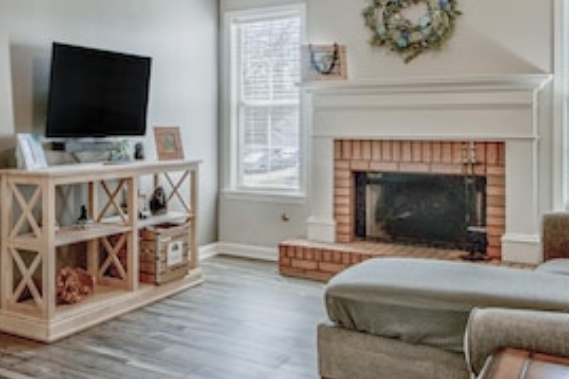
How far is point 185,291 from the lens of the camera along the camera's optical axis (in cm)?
474

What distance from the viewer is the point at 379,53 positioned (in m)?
5.44

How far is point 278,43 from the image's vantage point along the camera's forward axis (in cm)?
582

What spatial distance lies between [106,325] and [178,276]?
3.15ft

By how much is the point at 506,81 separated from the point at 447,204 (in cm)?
103

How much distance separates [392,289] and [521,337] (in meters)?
0.93

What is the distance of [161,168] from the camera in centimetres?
449

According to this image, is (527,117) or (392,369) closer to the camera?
(392,369)

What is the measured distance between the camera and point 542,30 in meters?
5.02

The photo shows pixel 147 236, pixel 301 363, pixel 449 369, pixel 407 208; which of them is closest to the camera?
pixel 449 369

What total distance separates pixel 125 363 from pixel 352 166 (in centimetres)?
283

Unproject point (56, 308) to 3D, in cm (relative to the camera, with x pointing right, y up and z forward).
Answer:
(-131, -68, 368)

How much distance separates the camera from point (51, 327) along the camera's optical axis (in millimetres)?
3509

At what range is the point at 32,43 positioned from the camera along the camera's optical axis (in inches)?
150

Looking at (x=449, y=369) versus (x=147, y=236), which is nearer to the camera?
(x=449, y=369)

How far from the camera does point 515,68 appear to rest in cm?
510

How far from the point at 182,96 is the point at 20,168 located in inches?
81.3

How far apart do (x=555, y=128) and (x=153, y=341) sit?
3.20 meters

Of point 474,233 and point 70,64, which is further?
point 474,233

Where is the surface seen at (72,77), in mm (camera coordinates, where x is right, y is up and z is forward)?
(-1322, 698, 3943)

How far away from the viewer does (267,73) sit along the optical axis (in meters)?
5.90

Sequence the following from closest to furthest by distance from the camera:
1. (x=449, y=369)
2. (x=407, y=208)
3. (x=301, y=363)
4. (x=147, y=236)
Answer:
(x=449, y=369), (x=301, y=363), (x=147, y=236), (x=407, y=208)

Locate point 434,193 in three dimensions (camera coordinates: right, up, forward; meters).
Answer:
(1.10, -0.01, 5.44)
